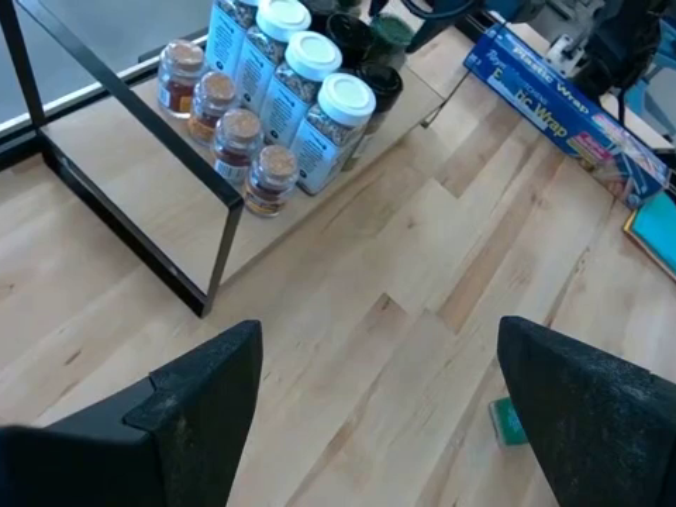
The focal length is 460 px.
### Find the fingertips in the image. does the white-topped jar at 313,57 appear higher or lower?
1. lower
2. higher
2

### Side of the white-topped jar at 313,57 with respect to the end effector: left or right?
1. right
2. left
2

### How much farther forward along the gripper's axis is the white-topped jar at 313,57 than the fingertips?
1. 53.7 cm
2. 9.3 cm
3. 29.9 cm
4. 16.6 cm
3

